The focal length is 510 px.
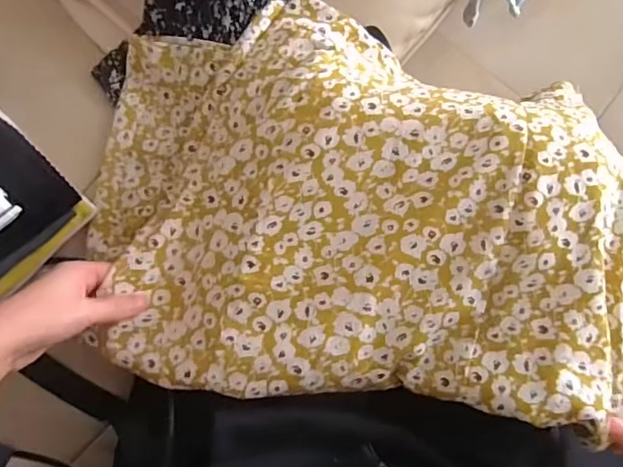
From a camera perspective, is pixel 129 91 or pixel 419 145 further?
pixel 129 91

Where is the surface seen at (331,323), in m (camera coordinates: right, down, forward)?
(0.016, 0.068, 0.389)

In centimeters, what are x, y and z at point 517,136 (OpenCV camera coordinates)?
(16.2, -7.6, 38.7)

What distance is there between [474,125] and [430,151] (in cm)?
4.2

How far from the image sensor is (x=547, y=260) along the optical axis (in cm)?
37.9

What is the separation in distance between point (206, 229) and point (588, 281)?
0.308m

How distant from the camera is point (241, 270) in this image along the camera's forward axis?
40.6cm

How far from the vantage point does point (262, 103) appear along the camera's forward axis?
0.443 m

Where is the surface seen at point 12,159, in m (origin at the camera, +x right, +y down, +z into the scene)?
(-0.244, -0.062, 0.429)

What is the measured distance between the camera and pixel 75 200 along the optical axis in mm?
445

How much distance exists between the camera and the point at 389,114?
40.1 centimetres

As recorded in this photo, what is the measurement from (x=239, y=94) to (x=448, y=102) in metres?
0.186

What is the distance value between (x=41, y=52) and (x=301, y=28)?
282mm

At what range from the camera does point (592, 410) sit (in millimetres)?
375

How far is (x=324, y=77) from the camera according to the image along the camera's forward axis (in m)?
0.420

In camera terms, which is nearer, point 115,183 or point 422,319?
point 422,319

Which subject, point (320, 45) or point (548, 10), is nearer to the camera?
point (320, 45)

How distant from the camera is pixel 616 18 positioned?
0.943m

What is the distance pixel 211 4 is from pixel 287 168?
0.189 m

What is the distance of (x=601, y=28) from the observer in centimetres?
96.6

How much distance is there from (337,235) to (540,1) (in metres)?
0.900

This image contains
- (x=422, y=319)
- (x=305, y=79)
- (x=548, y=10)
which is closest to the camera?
(x=422, y=319)

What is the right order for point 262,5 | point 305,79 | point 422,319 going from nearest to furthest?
point 422,319
point 305,79
point 262,5
